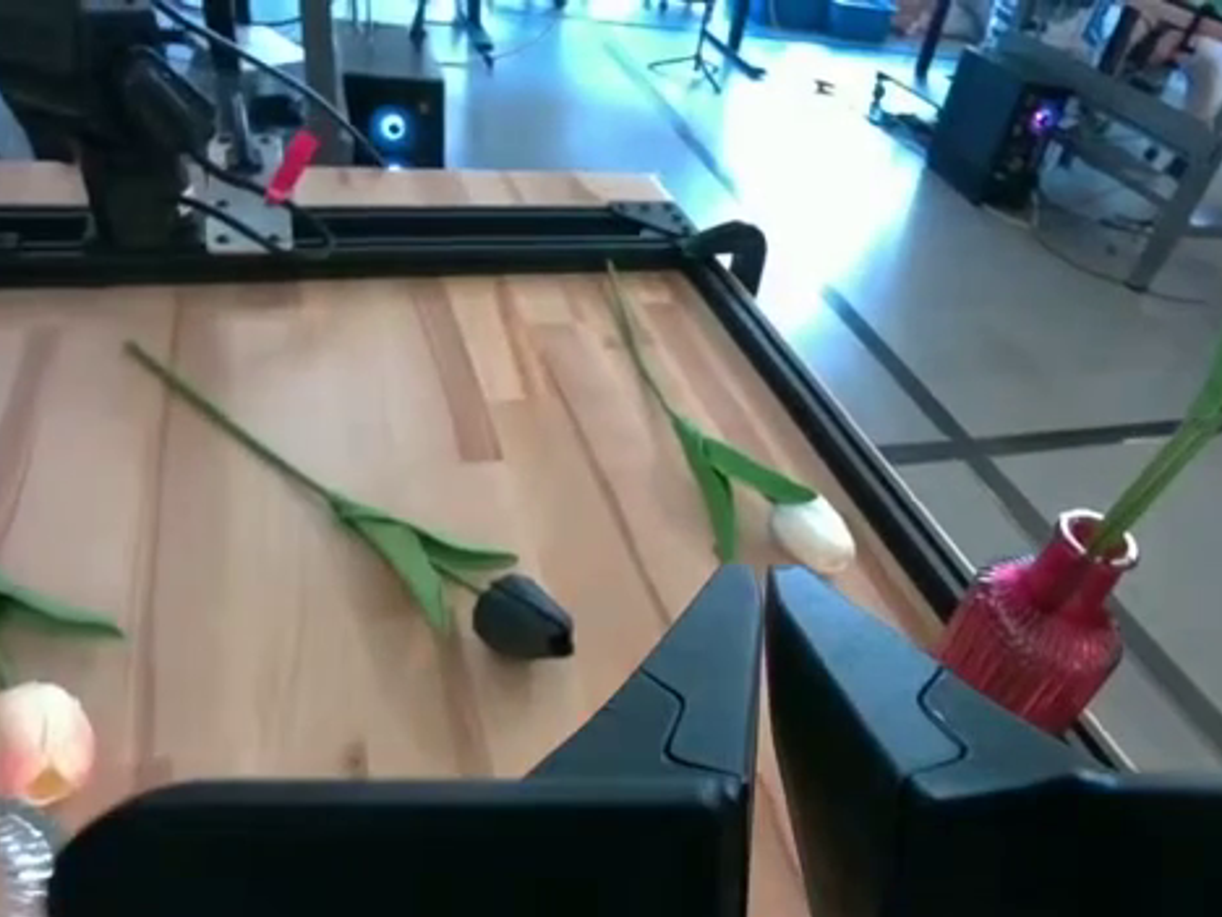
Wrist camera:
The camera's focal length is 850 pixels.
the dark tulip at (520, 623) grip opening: 1.6 inches.
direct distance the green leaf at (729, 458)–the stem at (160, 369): 12.4 inches.
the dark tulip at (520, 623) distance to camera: 13.5 inches.
